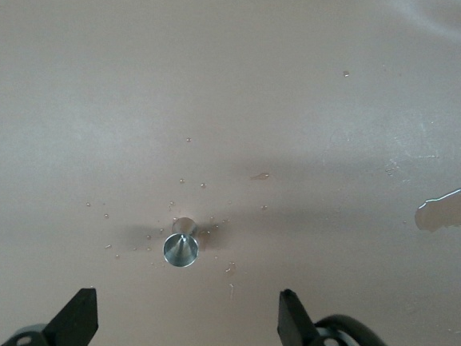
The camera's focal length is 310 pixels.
> At which pixel can you see a small shiny metal cone-shaped cup, and how far away, in inches?
181,248, 17 in
